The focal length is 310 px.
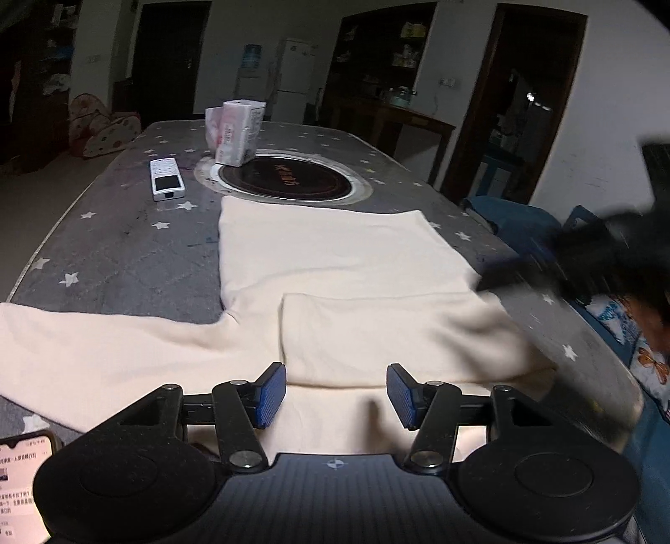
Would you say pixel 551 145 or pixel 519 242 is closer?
pixel 519 242

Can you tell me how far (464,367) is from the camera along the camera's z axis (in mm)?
230

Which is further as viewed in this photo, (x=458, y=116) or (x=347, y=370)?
(x=458, y=116)

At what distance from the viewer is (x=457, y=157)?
2314 millimetres

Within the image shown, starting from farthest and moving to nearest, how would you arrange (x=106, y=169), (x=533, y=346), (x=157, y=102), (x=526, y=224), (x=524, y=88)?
(x=157, y=102)
(x=524, y=88)
(x=526, y=224)
(x=106, y=169)
(x=533, y=346)

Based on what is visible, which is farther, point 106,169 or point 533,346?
point 106,169

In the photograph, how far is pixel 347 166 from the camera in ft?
2.099

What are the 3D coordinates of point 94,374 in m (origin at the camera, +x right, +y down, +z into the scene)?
(-0.157, 0.052, 0.151)

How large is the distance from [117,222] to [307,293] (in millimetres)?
255

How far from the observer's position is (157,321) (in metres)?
0.195

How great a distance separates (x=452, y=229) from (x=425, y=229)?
0.319 feet

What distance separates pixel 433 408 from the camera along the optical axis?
3.33 inches

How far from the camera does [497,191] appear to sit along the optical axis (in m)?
3.047

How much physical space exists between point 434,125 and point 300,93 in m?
2.617

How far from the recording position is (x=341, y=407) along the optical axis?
179 mm

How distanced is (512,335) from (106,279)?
0.393 meters

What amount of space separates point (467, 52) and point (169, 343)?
9.815 ft

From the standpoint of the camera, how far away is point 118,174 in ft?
1.341

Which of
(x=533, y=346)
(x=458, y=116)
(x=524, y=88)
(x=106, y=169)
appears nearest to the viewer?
(x=533, y=346)

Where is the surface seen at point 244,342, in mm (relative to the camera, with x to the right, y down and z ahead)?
(-60, 32, 197)

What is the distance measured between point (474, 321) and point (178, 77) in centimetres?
494.2

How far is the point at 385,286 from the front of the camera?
0.291m

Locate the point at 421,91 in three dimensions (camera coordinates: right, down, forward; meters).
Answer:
(0.828, -2.001, 2.507)
